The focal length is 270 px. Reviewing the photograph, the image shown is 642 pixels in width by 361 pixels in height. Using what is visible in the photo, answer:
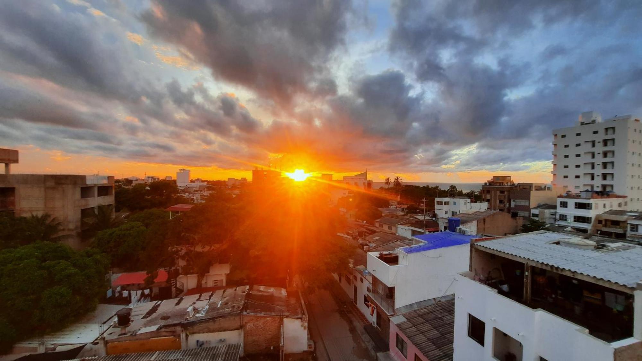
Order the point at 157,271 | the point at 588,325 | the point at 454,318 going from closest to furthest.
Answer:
the point at 588,325 → the point at 454,318 → the point at 157,271

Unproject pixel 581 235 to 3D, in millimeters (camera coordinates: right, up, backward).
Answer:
(8856, -1864, -9094)

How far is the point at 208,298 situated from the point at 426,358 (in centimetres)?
1031

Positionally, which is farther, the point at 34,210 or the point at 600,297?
the point at 34,210

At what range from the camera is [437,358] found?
26.2 feet

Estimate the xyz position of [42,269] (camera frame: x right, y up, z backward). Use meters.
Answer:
(-11.51, -3.68, -11.09)

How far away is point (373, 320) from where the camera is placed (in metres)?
14.2

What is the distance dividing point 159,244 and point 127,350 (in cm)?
680

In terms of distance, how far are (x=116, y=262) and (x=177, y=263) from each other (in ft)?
17.7

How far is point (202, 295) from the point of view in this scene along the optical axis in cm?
1390

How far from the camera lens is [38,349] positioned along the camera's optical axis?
398 inches

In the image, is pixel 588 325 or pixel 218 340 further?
pixel 218 340

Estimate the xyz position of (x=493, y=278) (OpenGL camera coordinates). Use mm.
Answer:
(4852, -2753, -7531)

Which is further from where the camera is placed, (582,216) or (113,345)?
(582,216)

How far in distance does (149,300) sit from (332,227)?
11310 mm

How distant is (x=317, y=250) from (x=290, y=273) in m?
3.21

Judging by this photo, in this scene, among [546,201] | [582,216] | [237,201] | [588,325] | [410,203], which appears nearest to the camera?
[588,325]

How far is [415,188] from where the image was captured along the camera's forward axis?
2758 inches

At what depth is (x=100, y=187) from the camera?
94.1ft

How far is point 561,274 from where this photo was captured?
17.9 ft

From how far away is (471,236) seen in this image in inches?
549

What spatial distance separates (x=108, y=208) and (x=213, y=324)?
830 inches

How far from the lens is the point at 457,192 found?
70188mm
